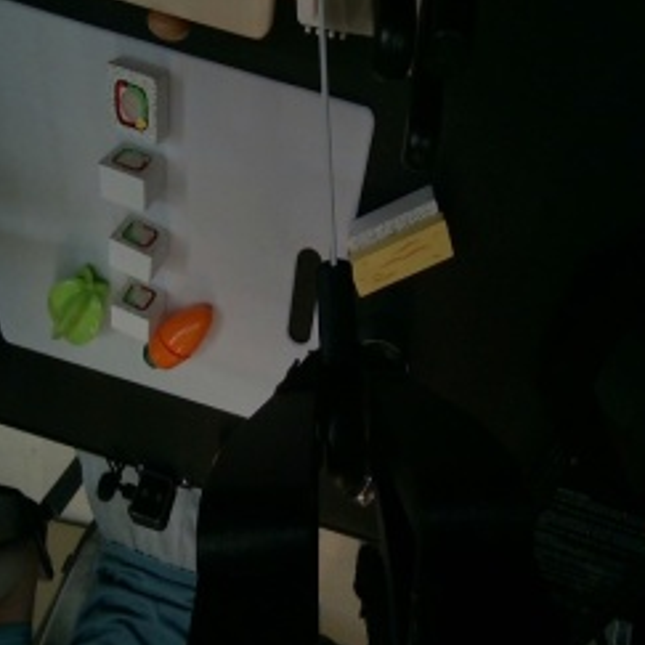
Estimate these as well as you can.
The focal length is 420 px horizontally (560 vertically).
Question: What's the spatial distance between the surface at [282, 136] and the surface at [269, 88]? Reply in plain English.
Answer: approx 2.7 cm

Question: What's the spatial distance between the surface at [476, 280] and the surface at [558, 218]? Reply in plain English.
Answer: approx 6.9 cm

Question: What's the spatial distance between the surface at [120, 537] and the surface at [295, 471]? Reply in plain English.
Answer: approx 87.1 cm

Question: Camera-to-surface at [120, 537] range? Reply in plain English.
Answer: Roughly 80.3 cm.

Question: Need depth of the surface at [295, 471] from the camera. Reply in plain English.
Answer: 8.0 cm or so.

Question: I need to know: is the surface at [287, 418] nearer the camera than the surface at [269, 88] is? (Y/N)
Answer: Y

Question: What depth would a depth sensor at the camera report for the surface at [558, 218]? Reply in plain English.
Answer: Its depth is about 31.4 cm.

